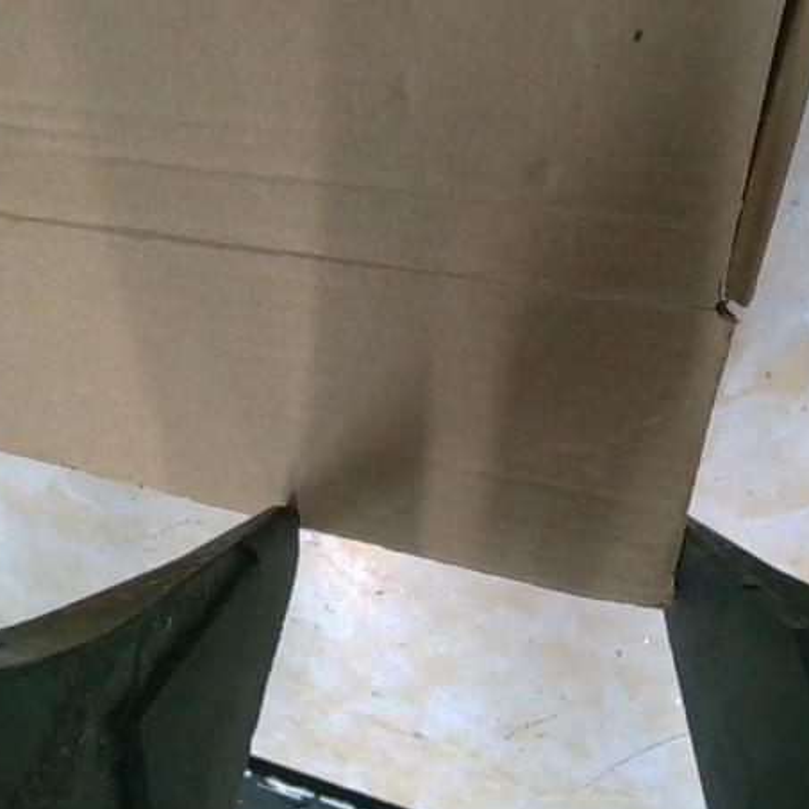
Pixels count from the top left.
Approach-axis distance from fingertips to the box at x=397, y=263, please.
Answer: 1.5 cm
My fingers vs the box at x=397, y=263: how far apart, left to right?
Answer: left by 1.1 cm
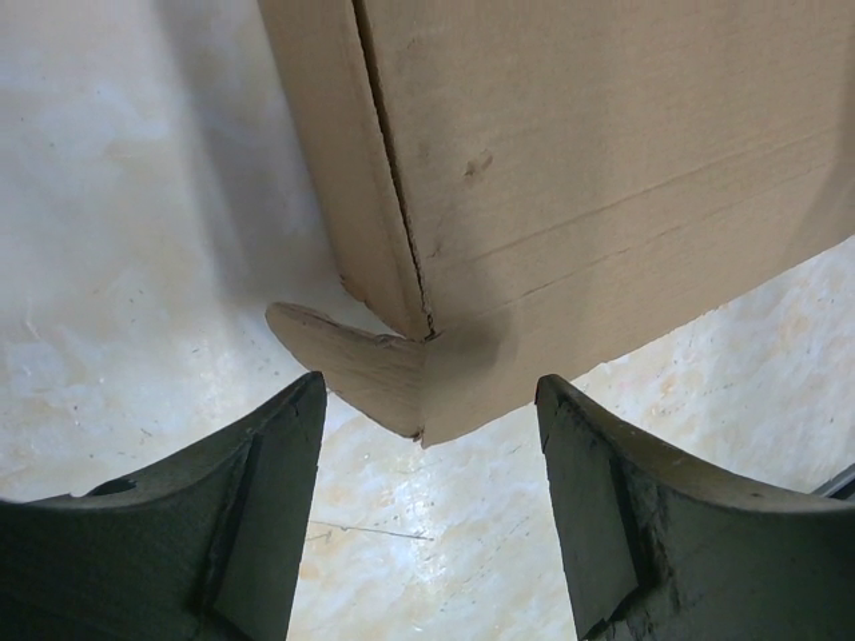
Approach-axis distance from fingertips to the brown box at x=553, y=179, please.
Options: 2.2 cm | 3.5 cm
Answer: 3.5 cm
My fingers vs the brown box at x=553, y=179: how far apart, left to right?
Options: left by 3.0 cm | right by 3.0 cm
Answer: right by 3.0 cm
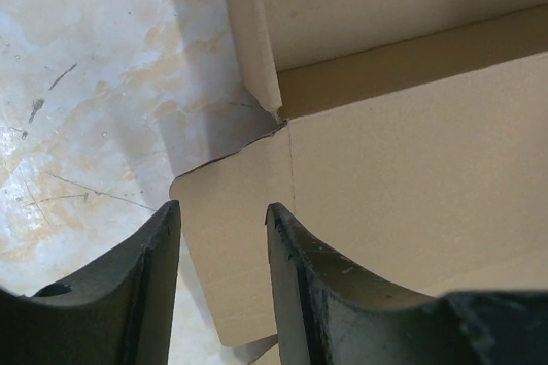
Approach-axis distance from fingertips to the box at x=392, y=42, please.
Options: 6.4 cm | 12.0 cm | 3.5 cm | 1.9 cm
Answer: 12.0 cm
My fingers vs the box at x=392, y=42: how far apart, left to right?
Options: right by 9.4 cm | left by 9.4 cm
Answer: right by 9.4 cm
